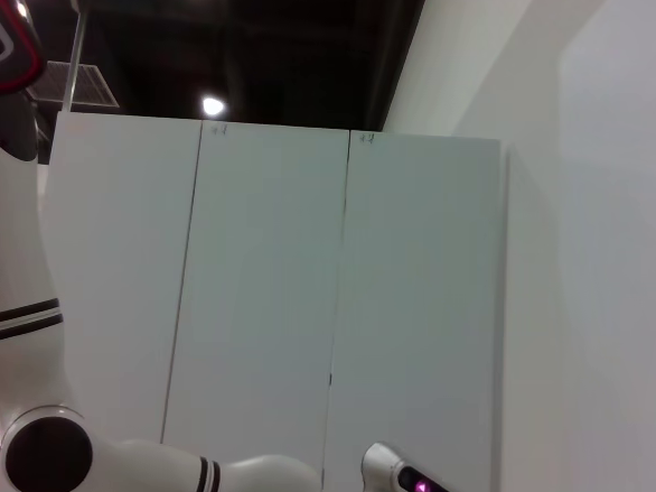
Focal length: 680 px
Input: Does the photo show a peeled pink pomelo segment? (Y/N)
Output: N.
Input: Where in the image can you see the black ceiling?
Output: (289, 45)
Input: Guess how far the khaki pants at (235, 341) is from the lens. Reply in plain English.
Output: This photo doesn't show any khaki pants.
